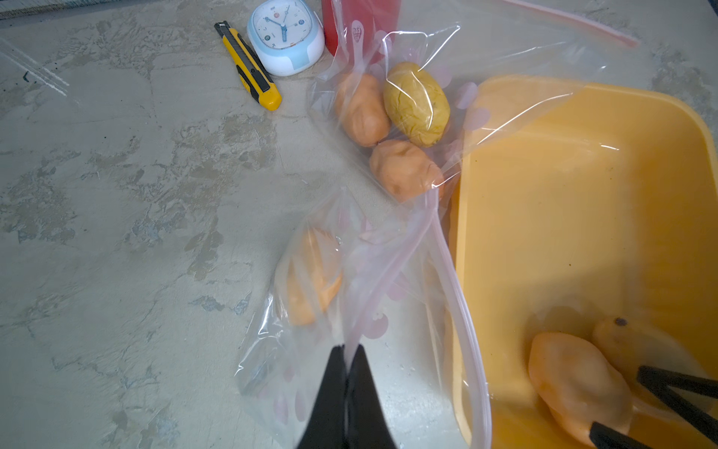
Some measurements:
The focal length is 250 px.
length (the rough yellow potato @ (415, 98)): 8.2 centimetres
